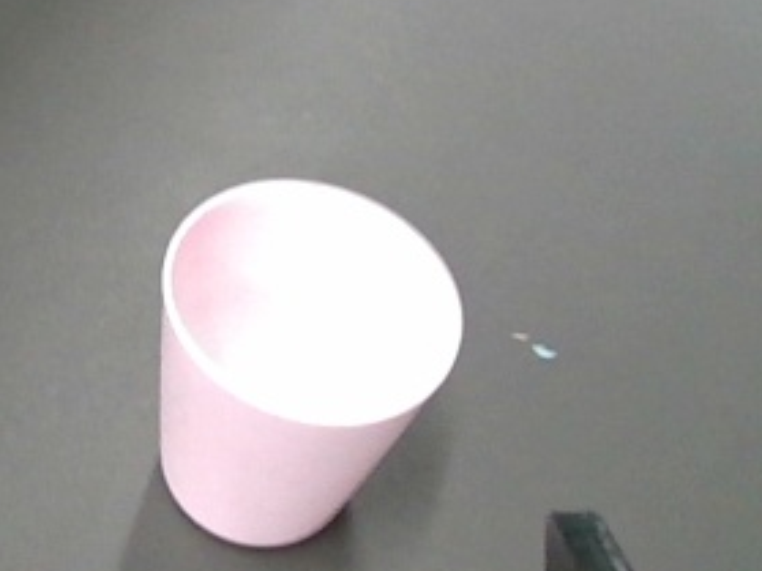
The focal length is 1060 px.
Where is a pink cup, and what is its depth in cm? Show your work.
Position in the image: (309, 310)
Endpoints: (311, 184), (311, 534)
Size in the image = 534 - 184 = 350 px
Real size ≈ 9.5 cm
Distance = focal length * real size / size in the image = 1060 * 9.5 / 350 = 28.8 cm
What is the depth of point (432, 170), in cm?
43.0
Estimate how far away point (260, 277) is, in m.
0.295
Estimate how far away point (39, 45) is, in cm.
43.2
